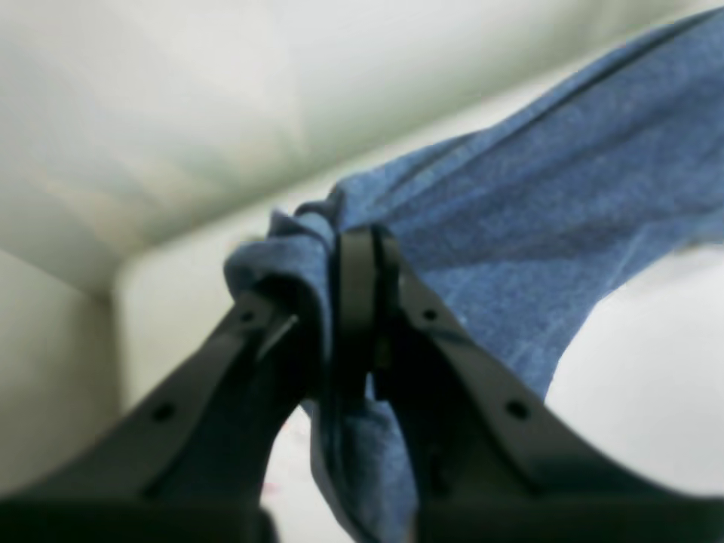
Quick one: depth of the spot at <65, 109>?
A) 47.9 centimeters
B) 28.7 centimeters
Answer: A
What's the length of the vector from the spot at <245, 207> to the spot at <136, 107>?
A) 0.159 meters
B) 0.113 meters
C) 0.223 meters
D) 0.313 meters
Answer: C
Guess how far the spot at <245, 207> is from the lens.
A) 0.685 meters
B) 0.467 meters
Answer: A
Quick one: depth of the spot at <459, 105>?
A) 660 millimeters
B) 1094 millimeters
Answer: A
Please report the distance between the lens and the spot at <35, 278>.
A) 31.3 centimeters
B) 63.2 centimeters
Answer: B
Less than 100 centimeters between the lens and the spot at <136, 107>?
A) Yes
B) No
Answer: A
